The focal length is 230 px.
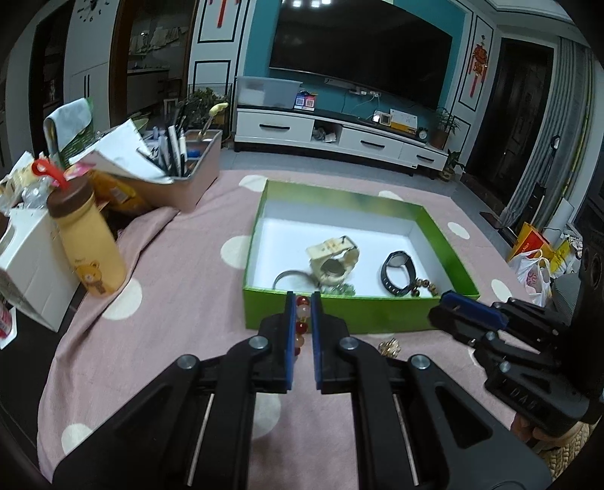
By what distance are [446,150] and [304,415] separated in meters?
2.81

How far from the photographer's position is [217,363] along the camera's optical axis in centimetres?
7.2

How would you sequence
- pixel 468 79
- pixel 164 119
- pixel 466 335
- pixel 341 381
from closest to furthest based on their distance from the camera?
pixel 341 381, pixel 466 335, pixel 468 79, pixel 164 119

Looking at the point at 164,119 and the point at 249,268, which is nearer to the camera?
the point at 249,268

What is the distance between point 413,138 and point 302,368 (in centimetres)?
218.6

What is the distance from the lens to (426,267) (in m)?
0.34

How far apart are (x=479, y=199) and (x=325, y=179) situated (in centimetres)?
266.7

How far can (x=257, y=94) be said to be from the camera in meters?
1.47

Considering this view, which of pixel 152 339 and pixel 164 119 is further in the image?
pixel 164 119

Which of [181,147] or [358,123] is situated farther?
[358,123]

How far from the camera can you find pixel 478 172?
2.31 m

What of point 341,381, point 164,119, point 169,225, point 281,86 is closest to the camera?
point 341,381

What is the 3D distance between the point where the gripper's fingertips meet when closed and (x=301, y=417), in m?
0.13

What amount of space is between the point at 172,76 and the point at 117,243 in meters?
3.89

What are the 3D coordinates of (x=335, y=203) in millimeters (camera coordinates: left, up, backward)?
(-53, 56, -365)

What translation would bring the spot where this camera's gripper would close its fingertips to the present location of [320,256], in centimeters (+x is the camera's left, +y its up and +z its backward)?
(-2.0, 1.5, -12.4)

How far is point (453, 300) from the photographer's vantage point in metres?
0.14

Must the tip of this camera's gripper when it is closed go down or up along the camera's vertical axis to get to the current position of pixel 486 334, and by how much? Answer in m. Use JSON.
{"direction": "down", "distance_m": 0.024}

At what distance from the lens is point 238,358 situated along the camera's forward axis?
0.07 m

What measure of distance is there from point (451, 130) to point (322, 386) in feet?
9.29

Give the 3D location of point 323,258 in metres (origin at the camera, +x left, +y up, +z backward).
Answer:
(-0.024, -0.022, -0.260)

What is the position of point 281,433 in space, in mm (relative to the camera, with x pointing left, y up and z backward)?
(18, -171, -150)

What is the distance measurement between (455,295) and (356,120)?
1.95m

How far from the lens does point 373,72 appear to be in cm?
158.9

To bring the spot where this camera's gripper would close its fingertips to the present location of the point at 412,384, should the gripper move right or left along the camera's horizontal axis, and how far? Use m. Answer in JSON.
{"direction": "right", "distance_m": 0.036}

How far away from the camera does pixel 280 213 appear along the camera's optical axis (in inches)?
14.77

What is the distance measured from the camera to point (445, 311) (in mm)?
131
